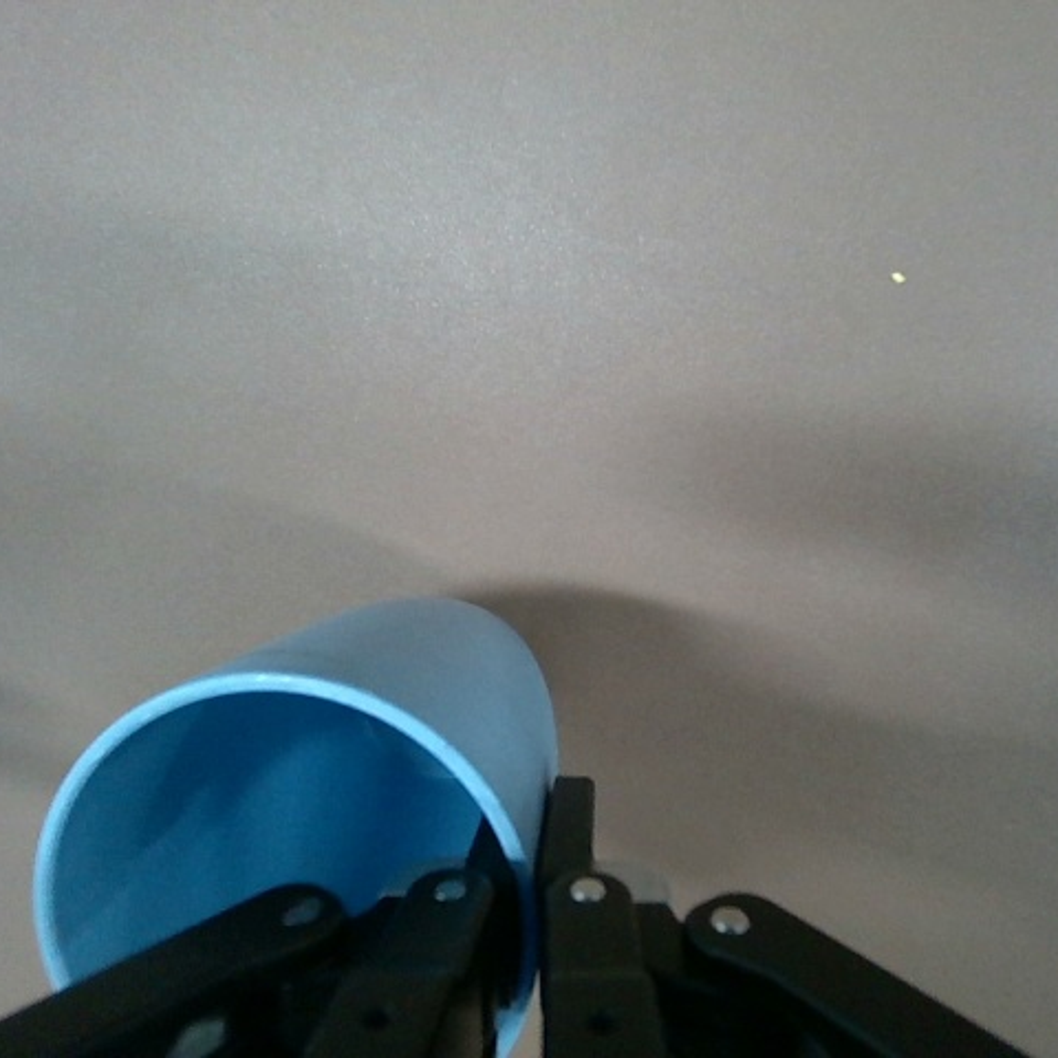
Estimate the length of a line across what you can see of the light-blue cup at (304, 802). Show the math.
Real size ≈ 7.1 cm
Edges: (71, 767), (538, 838)
Size in the image = √((538 − 71)² + (838 − 767)²) = 472 px
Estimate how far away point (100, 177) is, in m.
0.242
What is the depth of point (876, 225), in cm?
21.1
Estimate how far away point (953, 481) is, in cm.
22.0
